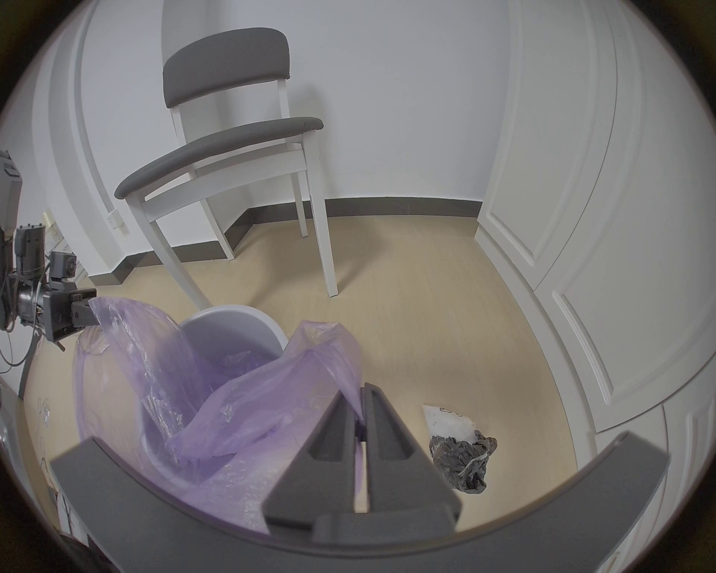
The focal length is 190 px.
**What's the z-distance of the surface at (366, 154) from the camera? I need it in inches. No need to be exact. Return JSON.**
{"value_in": 28}

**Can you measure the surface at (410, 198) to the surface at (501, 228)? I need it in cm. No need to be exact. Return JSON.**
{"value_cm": 43}

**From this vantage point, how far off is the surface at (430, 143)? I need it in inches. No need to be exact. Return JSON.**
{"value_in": 26}

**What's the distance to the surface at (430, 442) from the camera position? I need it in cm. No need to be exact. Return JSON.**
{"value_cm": 28}

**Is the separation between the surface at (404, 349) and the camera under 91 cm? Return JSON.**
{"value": true}

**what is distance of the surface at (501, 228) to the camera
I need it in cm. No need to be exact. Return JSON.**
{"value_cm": 54}

